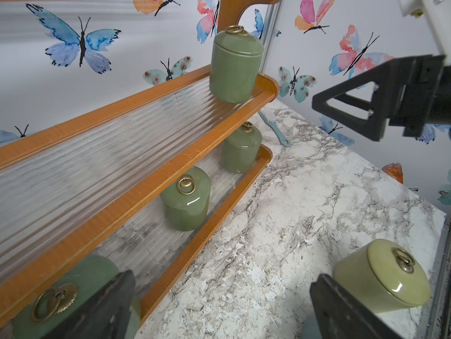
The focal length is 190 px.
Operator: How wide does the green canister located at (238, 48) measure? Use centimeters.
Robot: 7.0 cm
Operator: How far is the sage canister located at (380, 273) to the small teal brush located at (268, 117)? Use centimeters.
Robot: 45.3 cm
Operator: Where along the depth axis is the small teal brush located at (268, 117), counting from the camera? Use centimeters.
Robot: 59.4 cm
